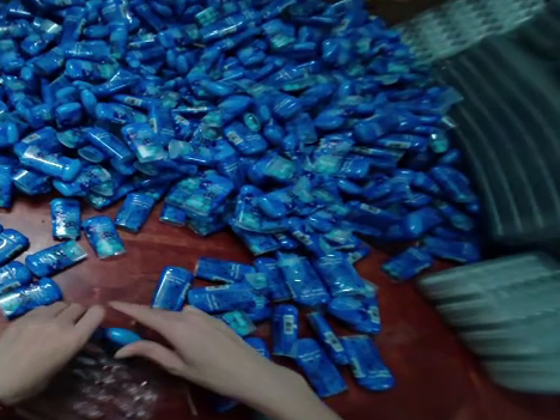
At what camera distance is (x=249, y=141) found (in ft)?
1.714

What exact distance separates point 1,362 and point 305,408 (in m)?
0.226

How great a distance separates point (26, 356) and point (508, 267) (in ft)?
1.765

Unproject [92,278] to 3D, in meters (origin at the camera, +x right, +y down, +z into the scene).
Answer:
(-0.200, 0.106, 0.400)

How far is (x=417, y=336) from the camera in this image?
57.0 cm

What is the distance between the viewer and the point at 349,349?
49.2 centimetres

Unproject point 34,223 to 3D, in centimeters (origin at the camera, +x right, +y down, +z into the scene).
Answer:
(-27.9, 2.1, 39.5)

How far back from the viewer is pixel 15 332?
0.245m

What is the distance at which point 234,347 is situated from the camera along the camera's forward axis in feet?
1.011

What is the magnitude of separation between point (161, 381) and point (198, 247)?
20.7cm

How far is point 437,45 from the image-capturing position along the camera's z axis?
83.6cm

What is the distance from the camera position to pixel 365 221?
23.55 inches

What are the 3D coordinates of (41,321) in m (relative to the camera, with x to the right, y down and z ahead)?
(-0.178, 0.123, 0.260)

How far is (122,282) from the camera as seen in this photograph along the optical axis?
0.412 meters

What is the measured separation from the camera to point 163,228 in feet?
1.591

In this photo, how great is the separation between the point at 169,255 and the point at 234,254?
8.2 cm

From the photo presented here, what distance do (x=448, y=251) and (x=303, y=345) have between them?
0.285 meters
